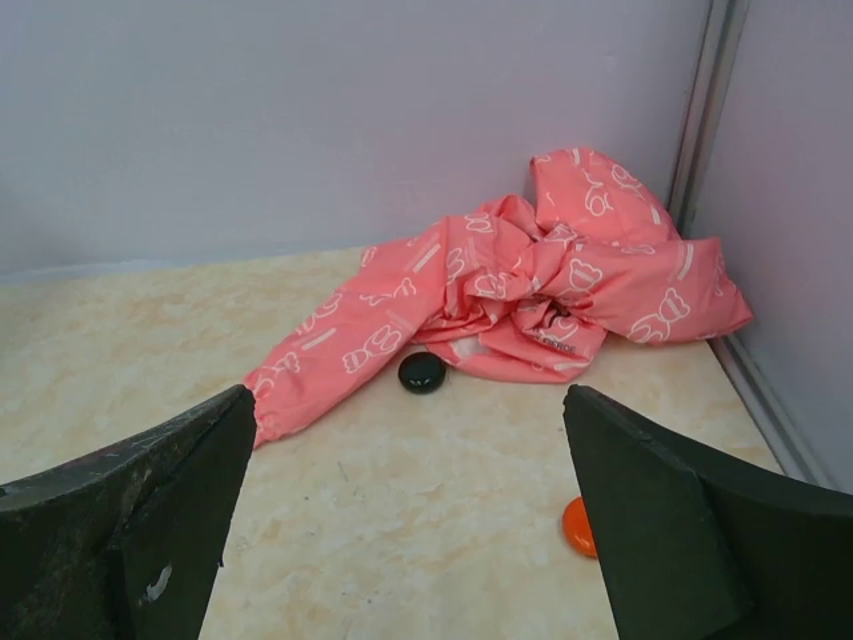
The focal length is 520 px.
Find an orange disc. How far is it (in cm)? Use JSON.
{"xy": [575, 526], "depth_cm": 39.5}
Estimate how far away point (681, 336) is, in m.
0.514
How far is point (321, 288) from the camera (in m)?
0.687
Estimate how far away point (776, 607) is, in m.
0.065
